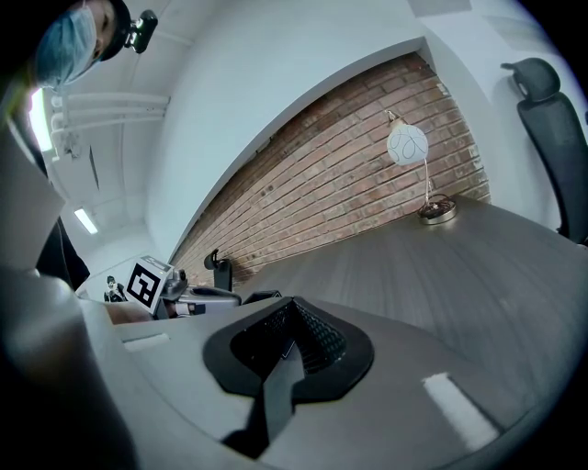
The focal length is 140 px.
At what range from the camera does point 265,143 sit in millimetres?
725

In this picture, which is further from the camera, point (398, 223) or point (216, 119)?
point (216, 119)

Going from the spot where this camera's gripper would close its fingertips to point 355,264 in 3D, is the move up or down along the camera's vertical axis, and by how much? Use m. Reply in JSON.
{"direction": "down", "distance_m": 0.066}

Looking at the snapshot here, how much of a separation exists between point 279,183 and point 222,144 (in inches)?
16.77

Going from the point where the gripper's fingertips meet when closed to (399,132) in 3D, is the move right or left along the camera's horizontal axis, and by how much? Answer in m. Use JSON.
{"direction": "right", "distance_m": 0.309}

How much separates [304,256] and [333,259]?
0.24m

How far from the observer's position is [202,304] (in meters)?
0.18

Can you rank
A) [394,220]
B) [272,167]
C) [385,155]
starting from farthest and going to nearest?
1. [272,167]
2. [394,220]
3. [385,155]

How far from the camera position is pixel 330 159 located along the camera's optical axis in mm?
609

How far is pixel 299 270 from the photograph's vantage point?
24.38 inches

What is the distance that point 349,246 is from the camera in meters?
0.59

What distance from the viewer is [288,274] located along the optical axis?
24.77 inches

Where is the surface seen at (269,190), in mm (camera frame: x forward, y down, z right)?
(816, -235, -156)

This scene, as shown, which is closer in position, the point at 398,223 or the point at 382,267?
the point at 382,267

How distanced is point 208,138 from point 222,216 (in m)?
0.62

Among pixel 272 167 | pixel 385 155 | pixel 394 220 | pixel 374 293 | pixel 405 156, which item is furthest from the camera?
pixel 272 167

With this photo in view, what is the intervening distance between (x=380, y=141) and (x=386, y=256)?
48.3 centimetres

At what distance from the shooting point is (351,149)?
1.810ft

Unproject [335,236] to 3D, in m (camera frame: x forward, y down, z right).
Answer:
(0.721, 0.039, 0.215)

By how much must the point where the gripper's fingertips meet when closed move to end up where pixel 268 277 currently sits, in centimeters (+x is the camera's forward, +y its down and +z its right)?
(61.4, 21.1, -13.7)

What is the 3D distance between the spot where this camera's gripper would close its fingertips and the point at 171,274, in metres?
0.24

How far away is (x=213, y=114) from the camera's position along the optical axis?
25.84 inches

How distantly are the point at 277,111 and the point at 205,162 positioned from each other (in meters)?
0.64

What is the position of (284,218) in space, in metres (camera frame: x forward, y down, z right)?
(0.832, -0.067, -0.067)

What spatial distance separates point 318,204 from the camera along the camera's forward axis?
71.0 cm

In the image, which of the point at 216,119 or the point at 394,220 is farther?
the point at 216,119

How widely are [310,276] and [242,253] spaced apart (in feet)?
2.70
